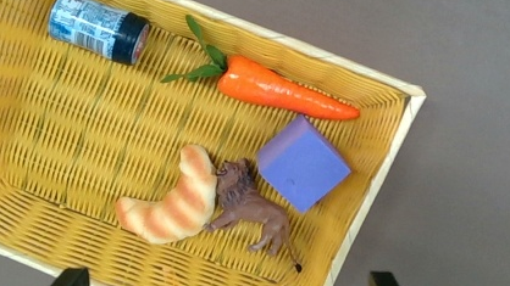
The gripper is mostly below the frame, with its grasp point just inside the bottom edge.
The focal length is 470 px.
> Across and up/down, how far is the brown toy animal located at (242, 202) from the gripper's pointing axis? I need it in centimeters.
1.0 left and 6.9 down
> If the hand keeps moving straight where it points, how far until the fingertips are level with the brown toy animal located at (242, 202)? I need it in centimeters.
30.5
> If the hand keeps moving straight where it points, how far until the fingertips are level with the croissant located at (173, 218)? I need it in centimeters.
30.0
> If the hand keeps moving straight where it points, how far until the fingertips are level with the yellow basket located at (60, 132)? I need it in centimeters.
33.0
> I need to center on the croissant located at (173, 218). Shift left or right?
left
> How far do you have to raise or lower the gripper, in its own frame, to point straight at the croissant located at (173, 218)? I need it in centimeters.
8.4 down
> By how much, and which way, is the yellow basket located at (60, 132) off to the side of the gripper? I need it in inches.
7.9 left
